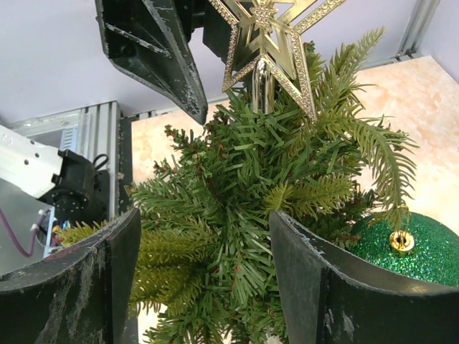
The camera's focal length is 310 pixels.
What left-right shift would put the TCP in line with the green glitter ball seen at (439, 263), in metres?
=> right by 0.123 m
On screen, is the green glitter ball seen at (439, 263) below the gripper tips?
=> yes
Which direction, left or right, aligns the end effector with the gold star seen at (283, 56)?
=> right
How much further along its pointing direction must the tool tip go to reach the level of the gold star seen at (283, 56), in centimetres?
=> approx. 4.0 cm
